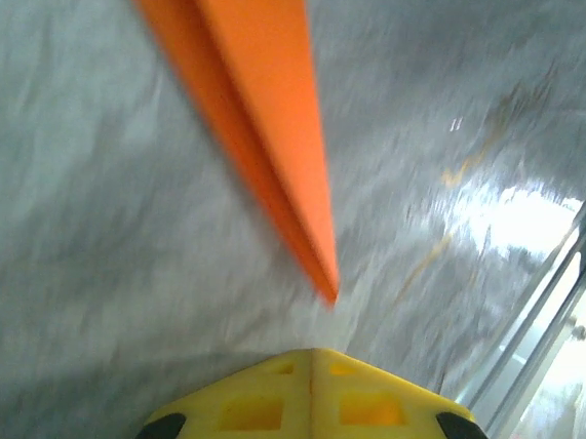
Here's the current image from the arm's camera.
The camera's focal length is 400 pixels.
What's the distance to the spot at pixel <563, 304> from the camera position?
1. 39 cm
2. 21 cm
Answer: 2.
How far away does the spot at pixel <565, 258> sit from the point where this was shot?
1. 10 cm
2. 5 cm
3. 3 cm
4. 20 cm
Answer: 4.
depth of the spot at pixel <93, 324>
1. 2 cm
2. 3 cm
3. 6 cm
Answer: 3.
Let me know the depth of the spot at pixel <260, 40>.
1. 7 cm
2. 14 cm
3. 2 cm
4. 3 cm
Answer: 1.
Give the depth of the spot at pixel <260, 216> relative to the camera.
1. 8 cm
2. 4 cm
Answer: 1.
depth from camera for the spot at pixel <160, 323>
1. 5 cm
2. 7 cm
3. 10 cm
Answer: 2.
How far is the spot at pixel <134, 233> from me, looking through this camera?
1. 4 cm
2. 6 cm
3. 1 cm
4. 2 cm
Answer: 2.
